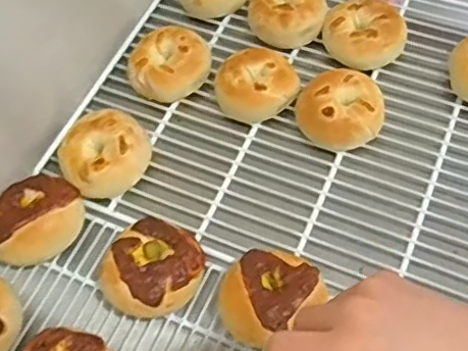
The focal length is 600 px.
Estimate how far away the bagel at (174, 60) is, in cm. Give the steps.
Endpoints: (127, 64), (211, 64)
Actual size ≈ 11.7 cm
Apparent size = 211 − 127 = 84 px
Distance from the camera = focal length × actual size / apparent size = 600 × 11.7 / 84 = 83.6 cm
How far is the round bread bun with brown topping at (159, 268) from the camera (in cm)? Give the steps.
Endpoints: (99, 268), (206, 268)
Actual size ≈ 12.1 cm
Apparent size = 206 − 99 = 107 px
Distance from the camera = focal length × actual size / apparent size = 600 × 12.1 / 107 = 67.9 cm
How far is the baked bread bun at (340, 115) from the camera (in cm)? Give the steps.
Endpoints: (295, 110), (385, 110)
Actual size ≈ 11.8 cm
Apparent size = 385 − 295 = 90 px
Distance from the camera = focal length × actual size / apparent size = 600 × 11.8 / 90 = 78.7 cm
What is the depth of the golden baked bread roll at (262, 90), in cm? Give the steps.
Endpoints: (214, 85), (300, 85)
Actual size ≈ 11.7 cm
Apparent size = 300 − 214 = 86 px
Distance from the camera = focal length × actual size / apparent size = 600 × 11.7 / 86 = 81.6 cm
